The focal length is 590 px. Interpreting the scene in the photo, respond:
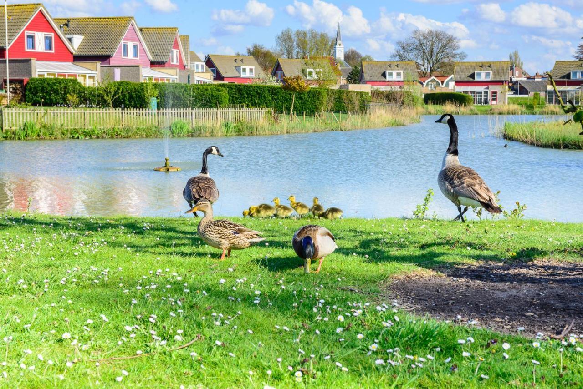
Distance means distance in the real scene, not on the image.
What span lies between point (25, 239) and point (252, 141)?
25840 millimetres

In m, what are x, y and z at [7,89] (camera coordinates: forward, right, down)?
(46.50, -22.23, -8.25)

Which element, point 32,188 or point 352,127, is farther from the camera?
point 352,127

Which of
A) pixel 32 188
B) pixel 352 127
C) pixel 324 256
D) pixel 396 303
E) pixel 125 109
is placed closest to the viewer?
pixel 396 303

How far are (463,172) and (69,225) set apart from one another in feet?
25.5

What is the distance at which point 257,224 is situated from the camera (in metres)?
11.6

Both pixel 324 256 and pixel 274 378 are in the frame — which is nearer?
pixel 274 378

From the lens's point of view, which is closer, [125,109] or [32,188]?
[32,188]

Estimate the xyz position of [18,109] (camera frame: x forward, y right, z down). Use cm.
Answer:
(3453, -1587, -496)

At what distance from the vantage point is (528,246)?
916 cm

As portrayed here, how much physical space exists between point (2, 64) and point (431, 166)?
42729mm

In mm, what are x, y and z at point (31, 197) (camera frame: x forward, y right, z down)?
(16609, -7288, 89)

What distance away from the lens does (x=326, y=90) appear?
5466 cm

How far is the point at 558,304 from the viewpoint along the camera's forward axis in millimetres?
6211

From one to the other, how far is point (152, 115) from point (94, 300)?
3349 centimetres

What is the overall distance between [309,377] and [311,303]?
1.72 m

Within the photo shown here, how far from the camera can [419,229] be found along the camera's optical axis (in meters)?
11.0

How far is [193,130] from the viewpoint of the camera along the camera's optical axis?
38250 millimetres

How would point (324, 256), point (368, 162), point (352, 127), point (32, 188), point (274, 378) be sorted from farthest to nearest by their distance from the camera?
point (352, 127) > point (368, 162) > point (32, 188) > point (324, 256) > point (274, 378)

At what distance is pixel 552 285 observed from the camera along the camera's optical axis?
22.9 feet

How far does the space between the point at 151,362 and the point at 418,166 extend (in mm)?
22107

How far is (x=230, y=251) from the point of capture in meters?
8.41

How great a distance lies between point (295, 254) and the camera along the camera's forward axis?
849 centimetres
